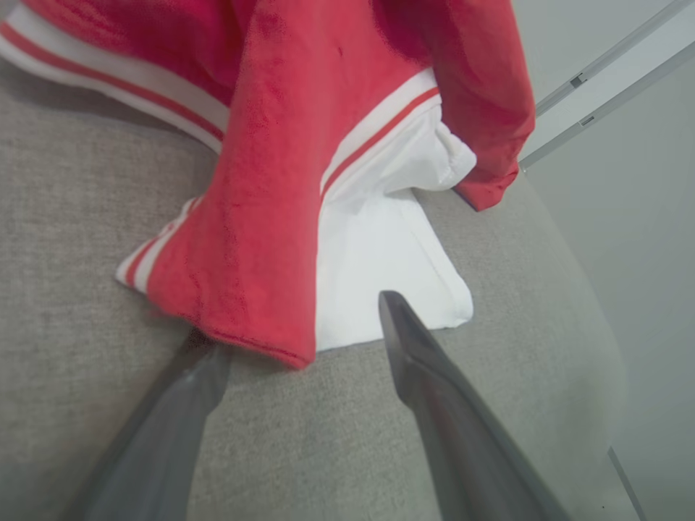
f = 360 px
**Distance of pixel 420,385 from camera < 61 mm? Reply YES or NO.**
NO

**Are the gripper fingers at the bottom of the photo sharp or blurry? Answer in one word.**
Blurry

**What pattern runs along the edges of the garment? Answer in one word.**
Stripes

**How much more depth does pixel 625,192 have than the white panel at 373,267? No need to be exact.**
Pixel 625,192 sits 870 mm further back.

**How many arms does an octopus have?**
An octopus has eight arms.

**What's the distance to pixel 388,431 from the camera position? No need to be exact.**
Depth: 137 mm.

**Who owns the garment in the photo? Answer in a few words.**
Can't tell from the photo.

